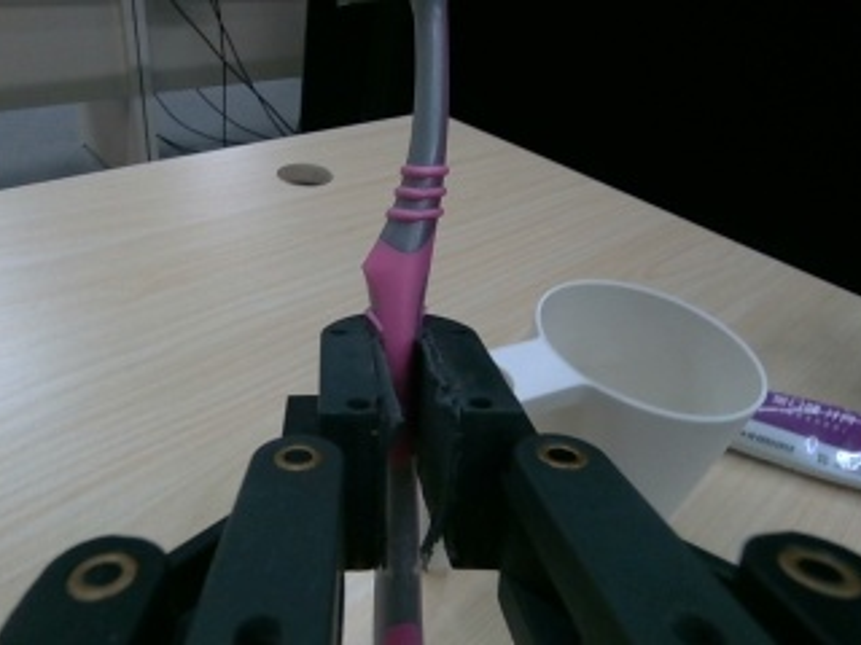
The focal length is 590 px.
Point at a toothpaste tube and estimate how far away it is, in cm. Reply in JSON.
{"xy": [827, 442], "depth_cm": 28.0}
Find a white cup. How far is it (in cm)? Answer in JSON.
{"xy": [633, 377], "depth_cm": 24.0}
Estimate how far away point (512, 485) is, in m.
0.072
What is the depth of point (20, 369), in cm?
29.5
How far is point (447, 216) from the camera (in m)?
0.482
